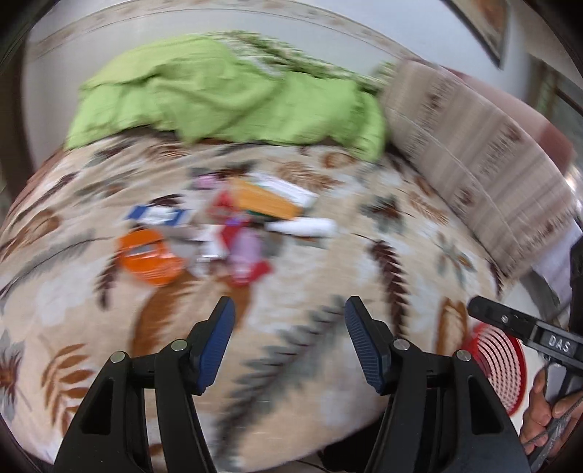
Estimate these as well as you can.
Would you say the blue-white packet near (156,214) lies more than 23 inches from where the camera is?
No.
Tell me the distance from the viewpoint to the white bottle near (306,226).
I'd estimate 34.3 centimetres.
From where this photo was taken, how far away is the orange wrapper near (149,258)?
Approximately 20.5 centimetres.
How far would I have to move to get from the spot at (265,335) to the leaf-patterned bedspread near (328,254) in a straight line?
Around 16.1 centimetres.
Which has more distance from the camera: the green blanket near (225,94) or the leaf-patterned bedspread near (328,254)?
The green blanket is more distant.
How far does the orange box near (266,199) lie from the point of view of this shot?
Its depth is about 30.6 centimetres.
